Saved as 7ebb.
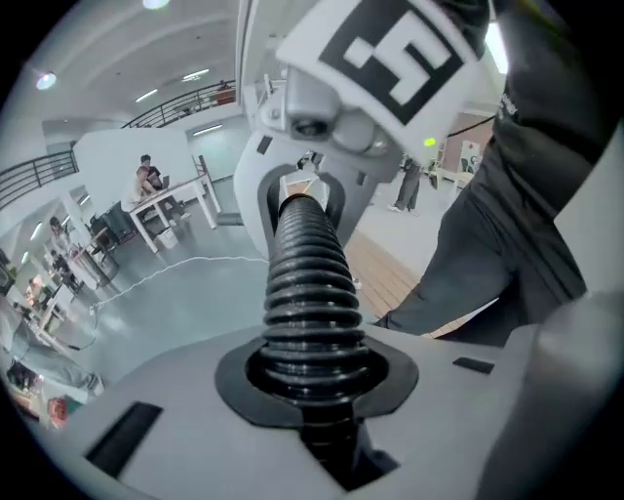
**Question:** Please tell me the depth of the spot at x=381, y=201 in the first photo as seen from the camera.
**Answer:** 8.8 ft

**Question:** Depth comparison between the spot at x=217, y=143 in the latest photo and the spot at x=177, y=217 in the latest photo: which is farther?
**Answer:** The spot at x=217, y=143 in the latest photo

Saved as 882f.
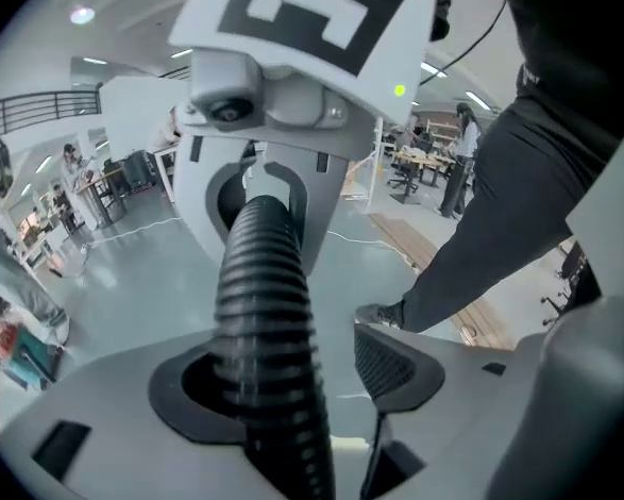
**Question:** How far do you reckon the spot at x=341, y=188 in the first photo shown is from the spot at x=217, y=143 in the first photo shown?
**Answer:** 23.9 ft

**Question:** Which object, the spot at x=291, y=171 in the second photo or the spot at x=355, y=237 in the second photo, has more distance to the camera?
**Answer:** The spot at x=355, y=237 in the second photo

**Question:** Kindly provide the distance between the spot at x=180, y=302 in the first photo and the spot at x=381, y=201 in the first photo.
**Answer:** 11.1 ft

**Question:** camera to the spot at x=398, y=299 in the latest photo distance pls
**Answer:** 2.4 ft

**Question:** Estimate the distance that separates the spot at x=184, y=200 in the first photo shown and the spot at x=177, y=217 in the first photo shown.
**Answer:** 4.3 ft

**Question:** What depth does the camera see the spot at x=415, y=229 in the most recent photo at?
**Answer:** 5.3 ft

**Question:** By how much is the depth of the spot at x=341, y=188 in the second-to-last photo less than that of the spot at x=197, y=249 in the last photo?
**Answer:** 2.9 ft

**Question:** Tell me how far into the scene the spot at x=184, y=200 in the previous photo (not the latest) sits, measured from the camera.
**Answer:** 11.1 ft

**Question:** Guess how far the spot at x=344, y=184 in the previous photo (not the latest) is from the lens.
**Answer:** 0.3 ft

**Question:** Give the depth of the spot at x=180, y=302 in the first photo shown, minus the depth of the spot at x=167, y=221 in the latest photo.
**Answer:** -1.2 ft

